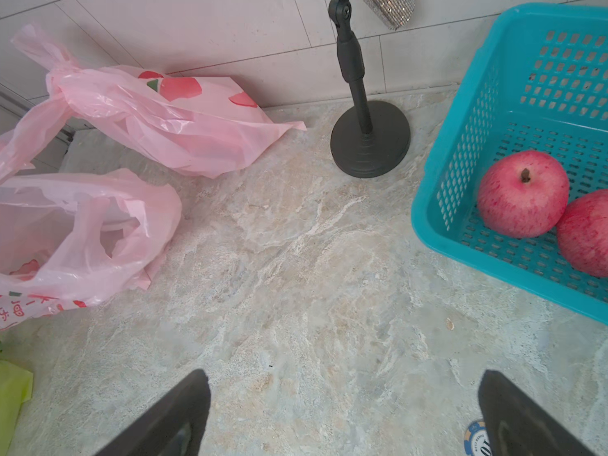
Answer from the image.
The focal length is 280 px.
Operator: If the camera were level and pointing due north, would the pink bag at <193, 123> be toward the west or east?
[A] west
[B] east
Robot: A
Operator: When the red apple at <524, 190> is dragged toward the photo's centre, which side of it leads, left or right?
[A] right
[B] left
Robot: B
